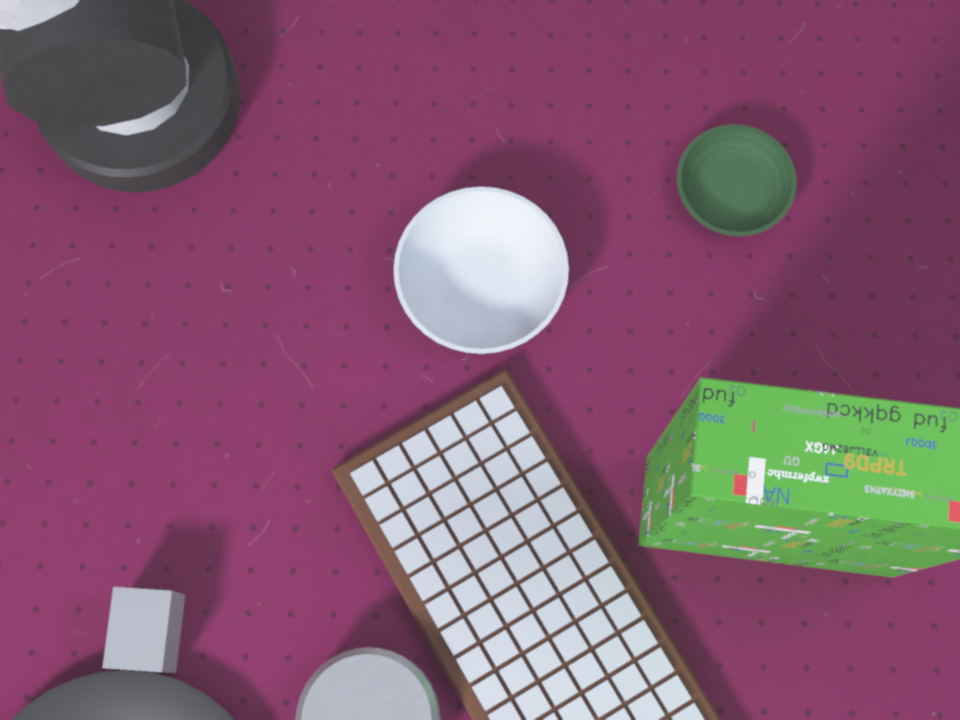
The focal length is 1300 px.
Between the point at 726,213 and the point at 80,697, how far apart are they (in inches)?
20.34

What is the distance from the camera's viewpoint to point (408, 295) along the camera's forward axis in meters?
0.84

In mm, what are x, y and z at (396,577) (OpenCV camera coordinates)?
(-52, 135, 809)

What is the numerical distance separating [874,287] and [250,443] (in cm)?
42.4

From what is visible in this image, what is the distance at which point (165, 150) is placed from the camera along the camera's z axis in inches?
33.75

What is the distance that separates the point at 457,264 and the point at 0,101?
0.34 meters

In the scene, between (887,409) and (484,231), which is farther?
(484,231)

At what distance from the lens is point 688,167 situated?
2.875 ft

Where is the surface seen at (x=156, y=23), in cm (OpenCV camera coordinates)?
(-18.3, -19.0, 73.6)

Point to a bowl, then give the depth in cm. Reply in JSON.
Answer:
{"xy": [481, 270], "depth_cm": 86.8}

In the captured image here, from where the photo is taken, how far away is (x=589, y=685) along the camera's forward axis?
79.2 centimetres

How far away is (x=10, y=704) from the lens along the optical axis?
2.645ft

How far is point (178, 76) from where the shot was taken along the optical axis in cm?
76.7

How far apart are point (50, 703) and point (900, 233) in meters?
0.62

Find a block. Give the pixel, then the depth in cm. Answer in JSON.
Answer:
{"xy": [144, 630], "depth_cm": 78.1}

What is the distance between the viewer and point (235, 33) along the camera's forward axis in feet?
3.00

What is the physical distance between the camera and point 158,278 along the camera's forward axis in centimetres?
87.3

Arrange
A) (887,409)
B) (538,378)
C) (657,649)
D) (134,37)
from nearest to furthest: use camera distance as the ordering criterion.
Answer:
(887,409) → (134,37) → (657,649) → (538,378)

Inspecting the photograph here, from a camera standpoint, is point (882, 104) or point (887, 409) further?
point (882, 104)
